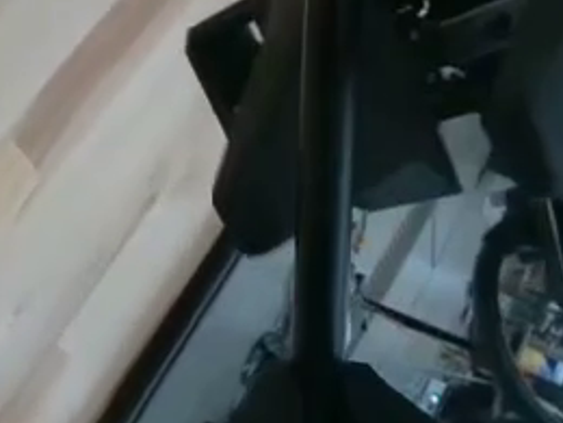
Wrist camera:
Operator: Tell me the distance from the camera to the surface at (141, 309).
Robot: The surface at (141, 309) sits about 48.0cm away.
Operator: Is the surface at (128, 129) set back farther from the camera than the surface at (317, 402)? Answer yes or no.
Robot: Yes.
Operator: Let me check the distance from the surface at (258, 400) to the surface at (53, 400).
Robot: Somewhere around 37.0cm.
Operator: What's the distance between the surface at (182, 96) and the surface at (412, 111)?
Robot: Looks like 30.6cm.
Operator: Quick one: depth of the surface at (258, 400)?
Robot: Roughly 8.9cm from the viewpoint.
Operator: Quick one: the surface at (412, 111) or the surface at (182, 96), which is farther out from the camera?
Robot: The farther one is the surface at (182, 96).
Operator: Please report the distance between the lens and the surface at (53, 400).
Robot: Close to 41.9cm.
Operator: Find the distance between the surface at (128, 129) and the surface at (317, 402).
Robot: Approximately 33.3cm.
